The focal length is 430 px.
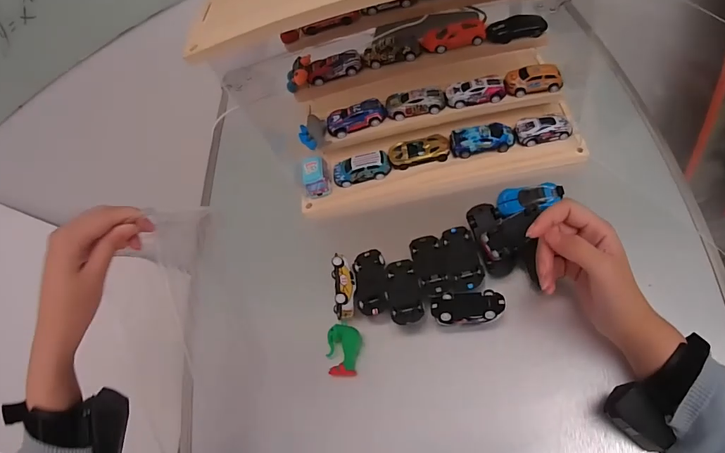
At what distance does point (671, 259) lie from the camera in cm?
36.5

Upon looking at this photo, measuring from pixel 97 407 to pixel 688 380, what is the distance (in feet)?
1.511

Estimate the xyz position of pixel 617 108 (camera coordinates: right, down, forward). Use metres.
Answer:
(0.308, -0.147, 0.445)

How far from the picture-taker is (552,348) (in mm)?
352

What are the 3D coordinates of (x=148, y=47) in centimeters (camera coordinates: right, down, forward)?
(-38.0, -32.2, 65.6)

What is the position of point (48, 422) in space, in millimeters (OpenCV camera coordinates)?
(-242, 147, 241)

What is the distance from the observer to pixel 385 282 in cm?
40.8

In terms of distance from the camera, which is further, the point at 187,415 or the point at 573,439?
the point at 187,415

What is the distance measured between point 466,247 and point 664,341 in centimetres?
20.4

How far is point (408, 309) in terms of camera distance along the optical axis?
38.5 centimetres

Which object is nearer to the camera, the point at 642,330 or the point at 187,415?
the point at 642,330

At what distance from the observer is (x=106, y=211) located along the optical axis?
0.939ft

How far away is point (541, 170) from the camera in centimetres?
43.1

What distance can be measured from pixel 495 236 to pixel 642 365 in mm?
174

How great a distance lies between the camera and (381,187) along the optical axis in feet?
1.536

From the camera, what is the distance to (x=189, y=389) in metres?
0.431

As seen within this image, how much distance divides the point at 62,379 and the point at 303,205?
1.044ft

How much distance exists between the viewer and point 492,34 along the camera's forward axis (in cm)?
42.9

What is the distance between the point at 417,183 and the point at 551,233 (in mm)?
176

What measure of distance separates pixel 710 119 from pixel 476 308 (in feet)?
3.031
